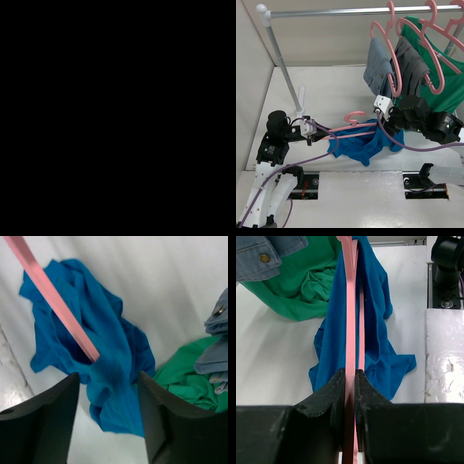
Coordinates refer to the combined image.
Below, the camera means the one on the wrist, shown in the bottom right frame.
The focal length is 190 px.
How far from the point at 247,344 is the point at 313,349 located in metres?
0.21

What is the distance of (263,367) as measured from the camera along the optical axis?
0.50 meters

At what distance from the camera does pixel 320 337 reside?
496 millimetres

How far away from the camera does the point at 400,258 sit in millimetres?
643

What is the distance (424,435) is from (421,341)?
1.498 feet

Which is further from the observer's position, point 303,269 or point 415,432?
point 303,269

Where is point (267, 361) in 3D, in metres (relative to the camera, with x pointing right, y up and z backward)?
(-0.225, -0.030, -0.512)

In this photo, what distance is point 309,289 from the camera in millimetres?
561

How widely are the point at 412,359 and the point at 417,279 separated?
29.7 cm

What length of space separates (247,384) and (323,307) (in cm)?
29.4

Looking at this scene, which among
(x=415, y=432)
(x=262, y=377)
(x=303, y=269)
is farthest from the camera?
(x=303, y=269)

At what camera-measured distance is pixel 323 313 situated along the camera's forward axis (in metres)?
0.55

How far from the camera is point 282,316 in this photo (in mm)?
559

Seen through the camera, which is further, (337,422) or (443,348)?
(443,348)

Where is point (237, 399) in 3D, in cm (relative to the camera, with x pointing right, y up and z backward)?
(-27.9, -12.3, -46.6)

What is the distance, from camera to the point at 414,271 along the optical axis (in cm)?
59.5

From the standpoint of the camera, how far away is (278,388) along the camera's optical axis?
0.46 metres

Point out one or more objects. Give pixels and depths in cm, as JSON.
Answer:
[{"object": "brass-toned button", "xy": [264, 258], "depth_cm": 31.8}]
